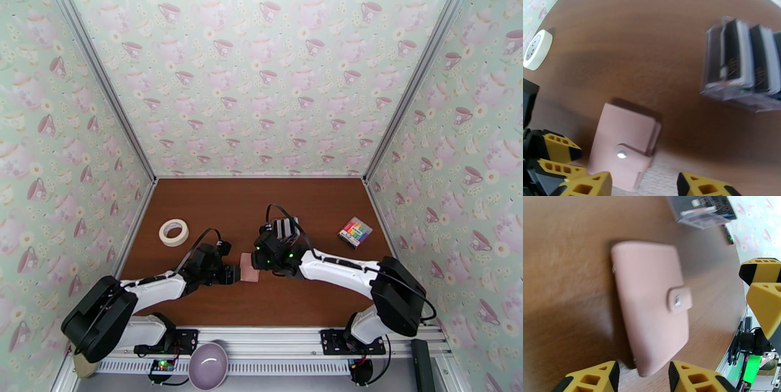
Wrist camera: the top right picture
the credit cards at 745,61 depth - 4.2 in.
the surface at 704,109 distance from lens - 6.4 in.
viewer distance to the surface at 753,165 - 5.4 in.
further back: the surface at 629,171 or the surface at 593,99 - The surface at 593,99.
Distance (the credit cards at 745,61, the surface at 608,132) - 7.4 in.
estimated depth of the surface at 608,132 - 6.9 in.
